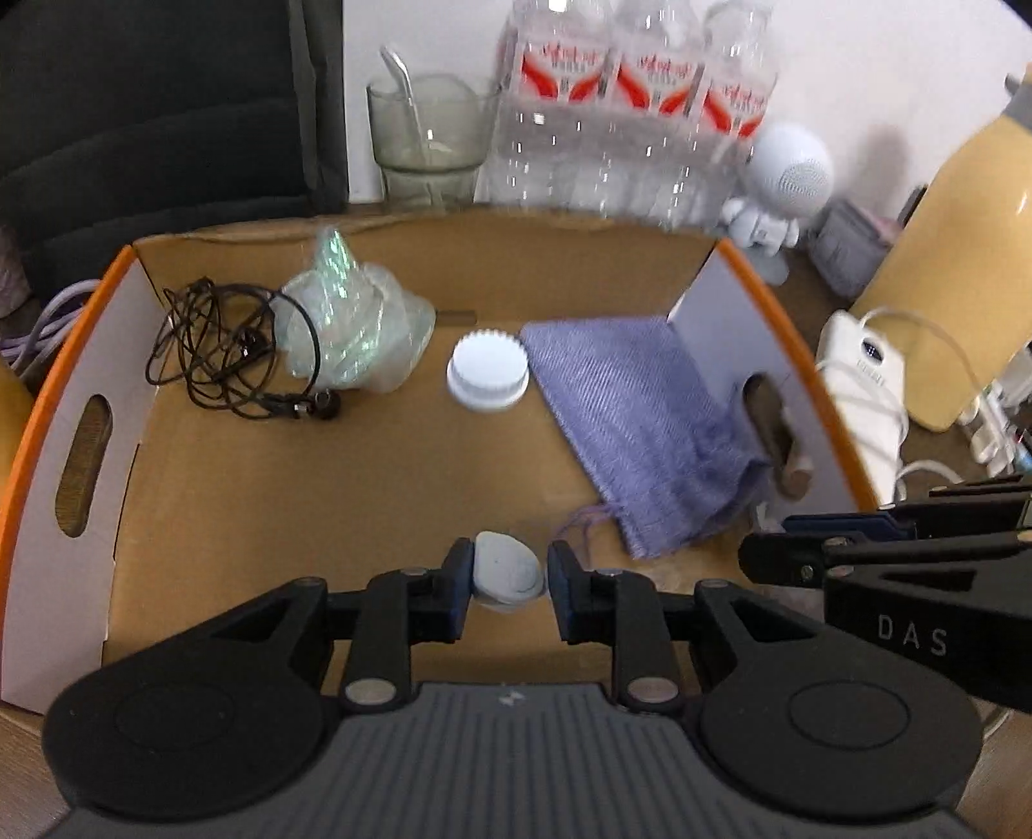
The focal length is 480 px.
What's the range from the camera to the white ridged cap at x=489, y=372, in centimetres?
Around 22.9 centimetres
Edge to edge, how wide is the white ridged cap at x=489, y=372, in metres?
Around 0.040 metres
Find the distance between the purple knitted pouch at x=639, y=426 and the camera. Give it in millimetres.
Around 222 millimetres
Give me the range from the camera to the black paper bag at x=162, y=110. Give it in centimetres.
Around 16.0 centimetres
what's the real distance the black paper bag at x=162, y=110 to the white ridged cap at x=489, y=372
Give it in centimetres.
Around 23.7 centimetres
